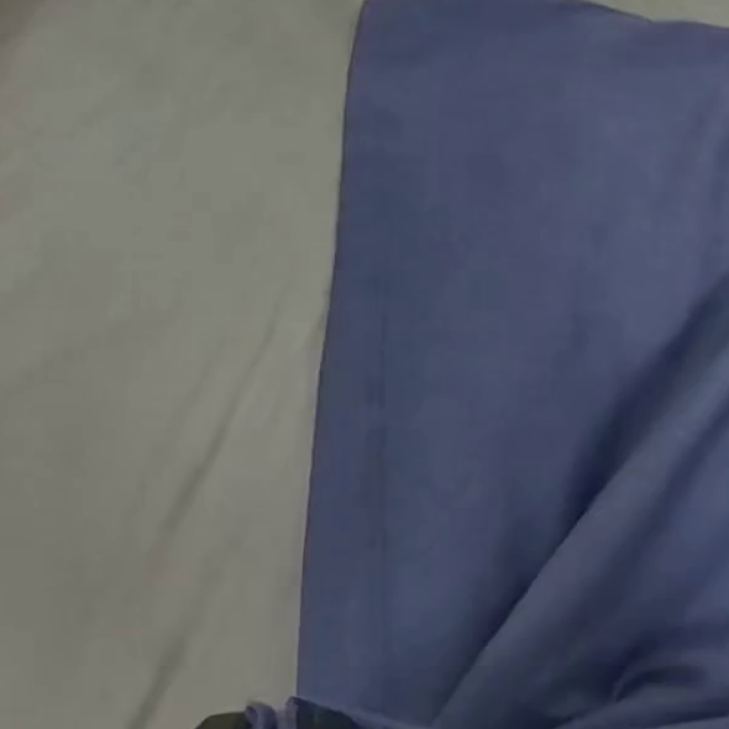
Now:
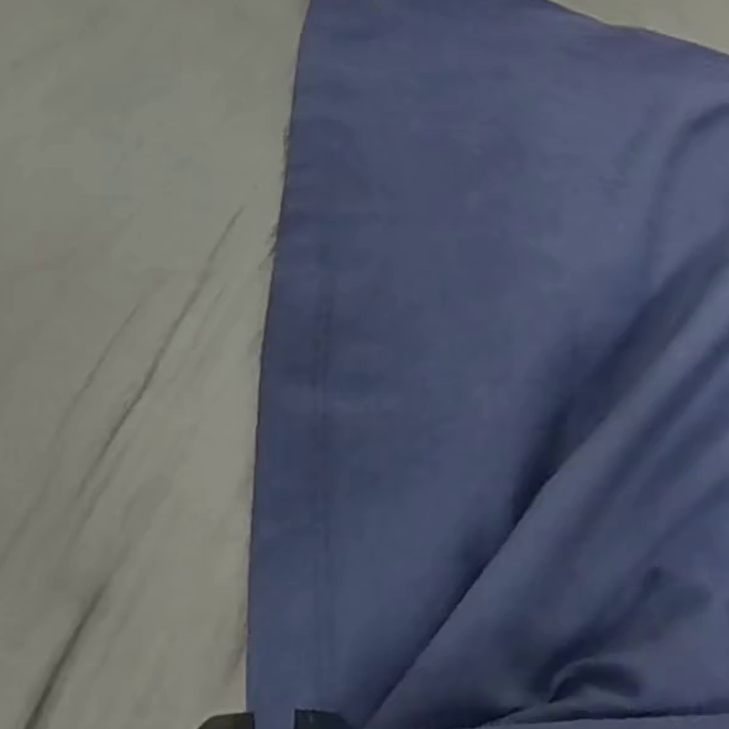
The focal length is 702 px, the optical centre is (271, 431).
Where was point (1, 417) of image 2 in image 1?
[83, 482]
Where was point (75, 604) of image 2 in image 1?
[158, 658]
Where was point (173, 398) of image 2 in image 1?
[243, 456]
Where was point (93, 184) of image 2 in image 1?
[156, 245]
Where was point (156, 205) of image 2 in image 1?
[218, 262]
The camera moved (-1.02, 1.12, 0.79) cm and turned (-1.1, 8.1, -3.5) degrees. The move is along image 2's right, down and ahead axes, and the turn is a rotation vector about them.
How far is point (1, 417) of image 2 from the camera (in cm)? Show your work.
Match in image 1: (83, 482)
Lens distortion: too large to triangulate
Estimated depth: about 18.8 cm
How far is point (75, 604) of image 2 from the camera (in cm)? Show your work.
Match in image 1: (158, 658)
Lens distortion: too large to triangulate
Estimated depth: about 16.0 cm
